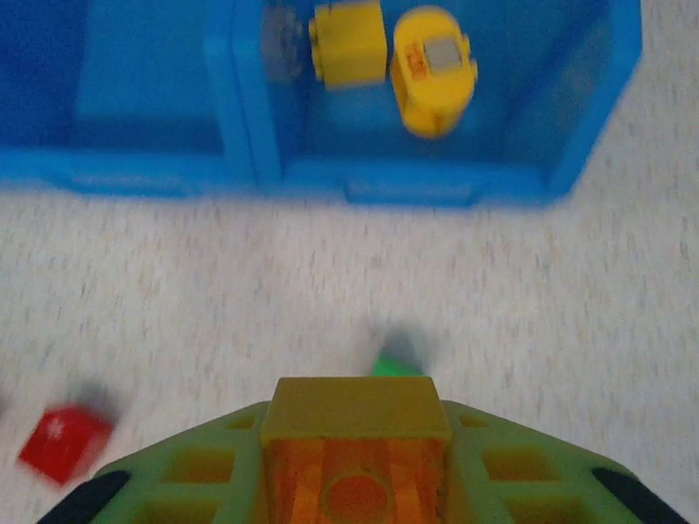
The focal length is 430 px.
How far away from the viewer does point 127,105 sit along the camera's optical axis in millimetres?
275

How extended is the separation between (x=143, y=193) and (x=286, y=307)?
10.3cm

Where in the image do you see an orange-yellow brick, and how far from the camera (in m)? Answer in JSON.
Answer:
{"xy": [355, 409], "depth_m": 0.076}

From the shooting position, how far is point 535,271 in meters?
0.256

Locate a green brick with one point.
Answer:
(395,364)

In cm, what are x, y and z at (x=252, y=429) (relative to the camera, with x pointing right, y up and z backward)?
(-1.8, -3.0, -7.7)

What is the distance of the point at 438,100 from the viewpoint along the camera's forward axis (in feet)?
0.776

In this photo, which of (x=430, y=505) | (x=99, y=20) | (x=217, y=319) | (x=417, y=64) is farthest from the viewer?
(x=99, y=20)

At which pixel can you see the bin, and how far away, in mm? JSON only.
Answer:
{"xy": [415, 186], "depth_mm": 214}

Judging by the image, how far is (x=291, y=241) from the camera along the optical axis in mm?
263

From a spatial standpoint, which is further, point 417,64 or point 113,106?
point 113,106

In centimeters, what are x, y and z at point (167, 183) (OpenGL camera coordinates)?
(-9.4, 4.2, -21.9)

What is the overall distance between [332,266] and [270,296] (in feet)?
0.136

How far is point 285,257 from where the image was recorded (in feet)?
0.858

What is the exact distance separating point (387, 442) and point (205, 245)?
22.0 centimetres

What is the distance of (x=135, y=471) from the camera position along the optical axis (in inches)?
2.48

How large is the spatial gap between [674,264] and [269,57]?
0.839ft

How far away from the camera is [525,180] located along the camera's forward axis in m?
0.205

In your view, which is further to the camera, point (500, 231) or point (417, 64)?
point (500, 231)

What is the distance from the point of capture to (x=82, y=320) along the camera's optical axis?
0.852 feet
